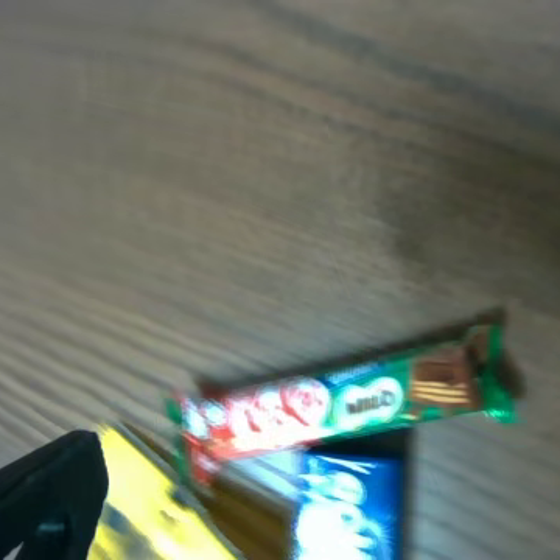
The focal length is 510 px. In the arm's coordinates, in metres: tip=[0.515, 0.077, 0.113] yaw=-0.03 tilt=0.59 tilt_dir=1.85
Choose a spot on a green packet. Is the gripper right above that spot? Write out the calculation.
Green packet: at (427, 383)
Spot straight below the gripper: (380, 396)
Error right in the image ≈ 0.017 m
Error up in the image ≈ 0.006 m
Image right, in the arm's axes = (cos(yaw), sin(yaw)) = (cos(-0.03), sin(-0.03)) = (1.000, -0.030)
Image up, in the arm's axes = (-sin(yaw), cos(yaw)) = (0.030, 1.000)
Move = error right × image right + error up × image up = 0.017 × (1.000, -0.030) + 0.006 × (0.030, 1.000) = (0.017, 0.005) m
New position = tip + move = (0.515, 0.077) + (0.017, 0.005) = (0.532, 0.082) m
Distance to move = √(0.017² + 0.005²) = 0.018 m
Lined up (within 0.02 m)? 0.018 < 0.02, so yes
